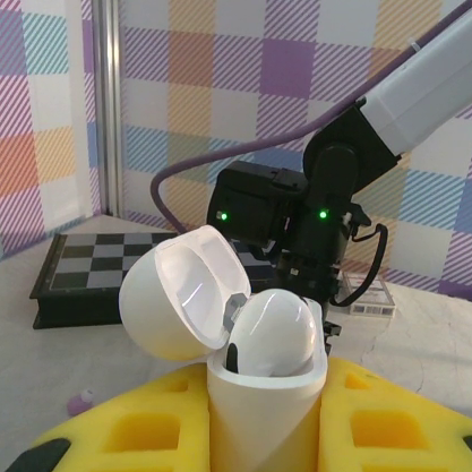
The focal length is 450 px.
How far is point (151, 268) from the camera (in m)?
0.073
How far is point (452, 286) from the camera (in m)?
0.742
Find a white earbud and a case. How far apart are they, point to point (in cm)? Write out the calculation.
White earbud: at (273, 334), depth ≈ 7.6 cm
Case: at (265, 402), depth ≈ 6.8 cm
Difference in the image plane ≈ 0.9 cm
Depth difference = 7.6 − 6.8 = 0.8 cm
Straight-line distance = √(difference in the image plane² + depth difference²) = √(0.9² + 0.8²) = 1.2 cm
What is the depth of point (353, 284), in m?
0.630
